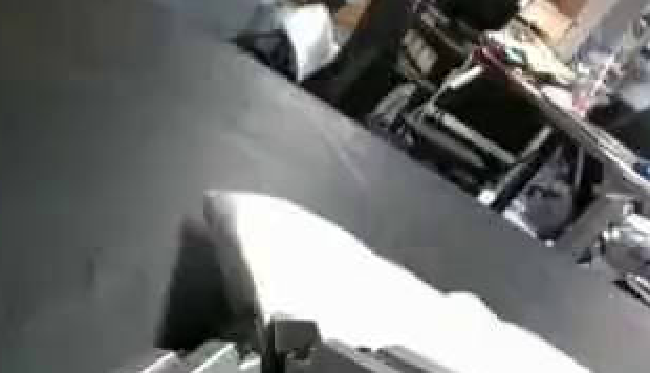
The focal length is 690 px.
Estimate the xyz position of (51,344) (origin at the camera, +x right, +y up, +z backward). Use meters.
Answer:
(-0.081, -0.047, -0.197)

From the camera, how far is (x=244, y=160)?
1.265ft

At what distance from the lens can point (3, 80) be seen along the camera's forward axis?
0.298 m

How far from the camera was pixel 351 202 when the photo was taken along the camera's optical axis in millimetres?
431

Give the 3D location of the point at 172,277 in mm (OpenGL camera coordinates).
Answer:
(-58, -34, -258)

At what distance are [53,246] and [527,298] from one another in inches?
13.23

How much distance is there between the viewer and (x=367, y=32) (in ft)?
5.665

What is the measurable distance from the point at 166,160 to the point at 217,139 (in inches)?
2.24

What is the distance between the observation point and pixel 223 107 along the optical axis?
16.90 inches

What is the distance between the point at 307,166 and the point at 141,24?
159 millimetres

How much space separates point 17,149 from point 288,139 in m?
0.214

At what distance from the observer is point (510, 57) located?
2.255 metres

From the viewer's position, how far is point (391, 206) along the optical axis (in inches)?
18.33

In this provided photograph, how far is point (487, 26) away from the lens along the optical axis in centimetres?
242.9

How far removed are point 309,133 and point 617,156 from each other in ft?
4.753

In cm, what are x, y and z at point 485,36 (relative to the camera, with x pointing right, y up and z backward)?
(52.4, 50.1, -237.4)

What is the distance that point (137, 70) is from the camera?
39.9 centimetres
